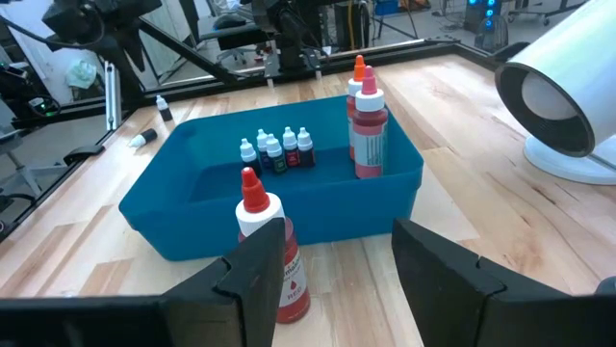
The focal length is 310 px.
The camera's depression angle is 33 degrees.
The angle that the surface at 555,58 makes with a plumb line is 67 degrees.
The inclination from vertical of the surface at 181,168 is 4 degrees.
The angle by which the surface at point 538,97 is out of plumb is 13 degrees.
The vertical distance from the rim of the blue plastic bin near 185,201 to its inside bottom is 2.7 inches.
